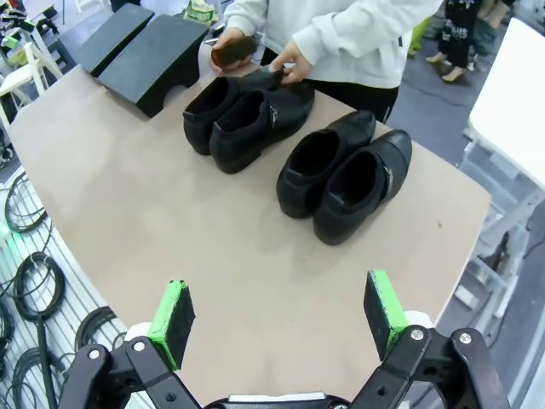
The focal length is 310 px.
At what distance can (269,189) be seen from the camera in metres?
0.531

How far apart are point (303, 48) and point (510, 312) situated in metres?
1.574

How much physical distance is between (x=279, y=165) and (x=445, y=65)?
2393mm

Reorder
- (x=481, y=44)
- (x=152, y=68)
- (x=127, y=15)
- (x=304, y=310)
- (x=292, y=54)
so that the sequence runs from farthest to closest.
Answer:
(x=481, y=44)
(x=127, y=15)
(x=152, y=68)
(x=292, y=54)
(x=304, y=310)

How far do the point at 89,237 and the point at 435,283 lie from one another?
1.984 feet

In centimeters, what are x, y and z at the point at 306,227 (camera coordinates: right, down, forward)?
(5.2, 2.3, 49.5)

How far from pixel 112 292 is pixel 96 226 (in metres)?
0.139

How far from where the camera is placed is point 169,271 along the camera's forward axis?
468mm

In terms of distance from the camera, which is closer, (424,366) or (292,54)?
(424,366)

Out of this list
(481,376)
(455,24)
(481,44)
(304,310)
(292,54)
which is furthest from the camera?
(481,44)

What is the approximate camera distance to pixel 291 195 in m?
0.450

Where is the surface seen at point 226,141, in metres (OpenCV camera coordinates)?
(-0.074, -0.114, 0.481)

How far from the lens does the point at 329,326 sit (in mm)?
418

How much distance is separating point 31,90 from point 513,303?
408.9cm

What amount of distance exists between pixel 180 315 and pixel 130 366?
36 millimetres

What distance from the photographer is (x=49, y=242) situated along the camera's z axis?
2.170ft

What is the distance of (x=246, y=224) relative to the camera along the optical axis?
1.646 feet

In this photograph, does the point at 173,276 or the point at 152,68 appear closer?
the point at 173,276

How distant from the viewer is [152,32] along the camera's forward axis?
2.141 feet

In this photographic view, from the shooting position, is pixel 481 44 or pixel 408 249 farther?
pixel 481 44

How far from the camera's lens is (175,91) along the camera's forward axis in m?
0.656

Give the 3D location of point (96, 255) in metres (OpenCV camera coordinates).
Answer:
(-0.315, 0.076, 0.485)

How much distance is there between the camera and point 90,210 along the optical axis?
1.737 feet
